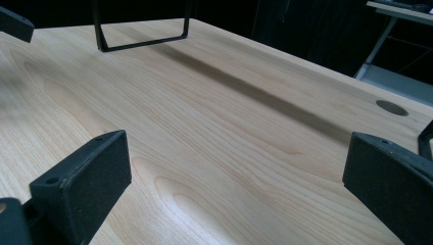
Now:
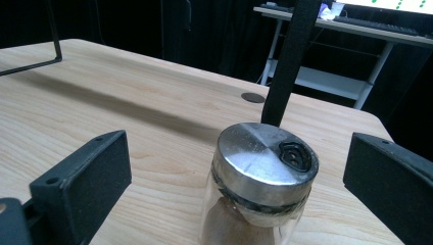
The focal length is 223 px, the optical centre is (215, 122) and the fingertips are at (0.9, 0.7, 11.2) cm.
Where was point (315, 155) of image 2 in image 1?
out of view
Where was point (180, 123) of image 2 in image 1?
[319, 122]
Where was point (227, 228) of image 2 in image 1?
out of view
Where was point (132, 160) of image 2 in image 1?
[283, 155]
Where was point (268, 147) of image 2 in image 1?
out of view
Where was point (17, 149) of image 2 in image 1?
[175, 118]
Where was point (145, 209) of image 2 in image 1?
[317, 217]
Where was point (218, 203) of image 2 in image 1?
out of view
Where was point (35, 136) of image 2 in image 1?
[186, 108]
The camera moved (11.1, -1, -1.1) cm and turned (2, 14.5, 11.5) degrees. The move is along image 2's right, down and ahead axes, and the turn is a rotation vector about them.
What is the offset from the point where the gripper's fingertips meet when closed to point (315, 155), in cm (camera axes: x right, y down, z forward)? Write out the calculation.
Same point in image 1: out of view, so can't triangulate
Depth ~ 12.0 cm
Right of the camera = (x - centre x) * depth / focal length = (315 - 215) * 12.0 / 223 = 5.4 cm
Down from the camera = (y - centre y) * depth / focal length = (155 - 122) * 12.0 / 223 = 1.8 cm
Offset = (right, down, depth) - fingertips = (5.4, 1.8, 12.0) - (0.9, 0.7, 11.2) = (4.5, 1.1, 0.8) cm
If I closed now, would that point be between the fingertips? maybe
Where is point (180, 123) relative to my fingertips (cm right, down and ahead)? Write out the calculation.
Same point in image 1: (319, 122)
Lens distortion: small
With the camera's turn undone = (319, 122) rotated by (-2, -14.5, -11.5) degrees = (255, 116)
Shift in x = 255 - 180 = 75 px
Pixels from centre = 255 - 215 = 40 px
Depth = (focal length * move right - pixels from centre * move ahead) / shift = (223 * 11.1 - 40 * (-1.1)) / 75 = (2475.3 - (-44)) / 75 = 2519.3 / 75 = 33.6 cm
Right of the camera = (x - centre x) * depth / focal length = (180 - 215) * 33.6 / 223 = -5.3 cm
Down from the camera = (y - centre y) * depth / focal length = (123 - 122) * 33.6 / 223 = 0.2 cm
Offset = (right, down, depth) - fingertips = (-5.3, 0.2, 33.6) - (0.9, 0.7, 11.2) = (-6.2, -0.5, 22.4) cm
If I closed now, would that point be between the fingertips? no
